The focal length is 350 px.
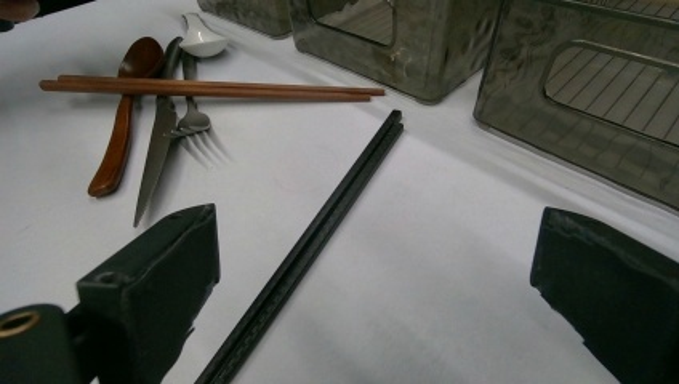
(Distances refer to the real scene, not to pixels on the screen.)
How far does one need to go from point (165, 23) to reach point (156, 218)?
0.966ft

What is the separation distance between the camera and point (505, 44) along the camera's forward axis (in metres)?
0.17

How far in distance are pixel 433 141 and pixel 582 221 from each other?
0.470ft

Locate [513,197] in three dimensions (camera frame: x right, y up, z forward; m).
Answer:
(0.088, -0.003, 0.176)

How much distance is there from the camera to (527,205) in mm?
172

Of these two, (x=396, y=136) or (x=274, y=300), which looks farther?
(x=396, y=136)

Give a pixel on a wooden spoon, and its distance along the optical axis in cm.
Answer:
[120,120], 24.7 cm

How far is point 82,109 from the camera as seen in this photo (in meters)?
0.28

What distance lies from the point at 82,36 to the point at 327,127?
1.138 feet

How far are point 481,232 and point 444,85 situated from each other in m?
0.11

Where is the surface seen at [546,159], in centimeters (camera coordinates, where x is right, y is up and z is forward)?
(11.5, 1.8, 19.2)

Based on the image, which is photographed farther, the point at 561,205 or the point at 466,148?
the point at 466,148

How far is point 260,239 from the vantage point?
17.5 centimetres

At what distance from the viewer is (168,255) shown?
67mm

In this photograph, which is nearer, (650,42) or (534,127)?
(650,42)

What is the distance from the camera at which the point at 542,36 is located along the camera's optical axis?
159mm

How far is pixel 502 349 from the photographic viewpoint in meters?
0.13

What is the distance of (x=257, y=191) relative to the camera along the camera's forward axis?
0.649 ft
